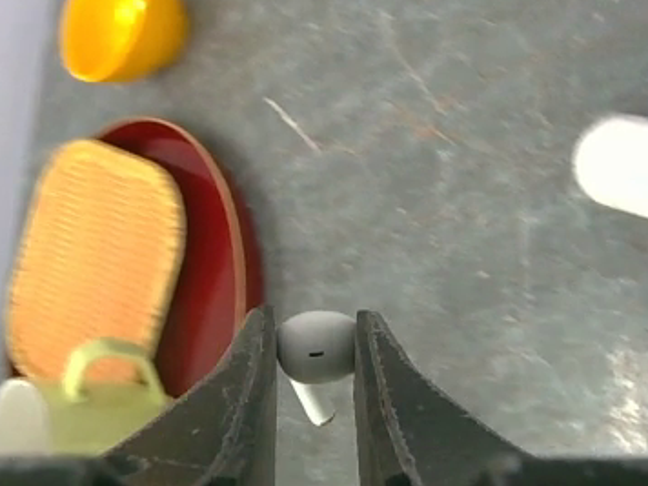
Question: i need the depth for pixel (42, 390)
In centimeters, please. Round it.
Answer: That's 39 centimeters.

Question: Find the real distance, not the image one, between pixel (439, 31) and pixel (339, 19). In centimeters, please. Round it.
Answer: roughly 8 centimeters

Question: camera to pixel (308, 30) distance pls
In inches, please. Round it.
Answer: About 18 inches from the camera.

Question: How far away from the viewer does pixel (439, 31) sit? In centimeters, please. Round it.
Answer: Depth: 39 centimeters.

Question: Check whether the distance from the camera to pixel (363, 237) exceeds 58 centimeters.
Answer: nope

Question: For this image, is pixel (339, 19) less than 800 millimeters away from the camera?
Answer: yep

